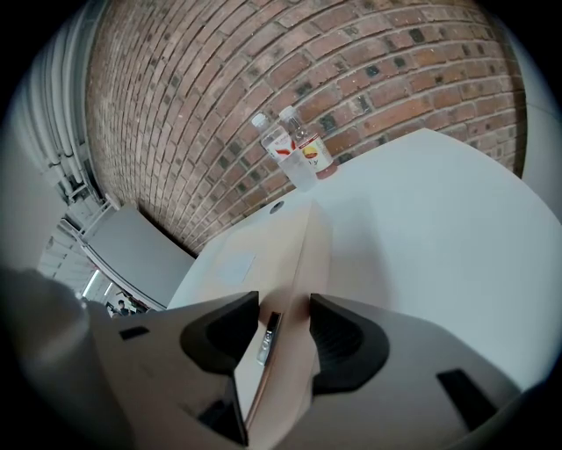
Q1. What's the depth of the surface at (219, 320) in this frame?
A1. 6.1 centimetres

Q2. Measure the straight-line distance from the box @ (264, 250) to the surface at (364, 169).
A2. 27.2 centimetres

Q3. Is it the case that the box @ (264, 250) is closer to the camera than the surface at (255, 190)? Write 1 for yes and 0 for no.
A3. 1

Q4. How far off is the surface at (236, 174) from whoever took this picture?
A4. 46.7 centimetres

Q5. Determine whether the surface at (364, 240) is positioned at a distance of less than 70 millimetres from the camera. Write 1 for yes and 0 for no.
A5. 0

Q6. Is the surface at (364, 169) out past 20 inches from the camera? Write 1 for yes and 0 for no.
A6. 0

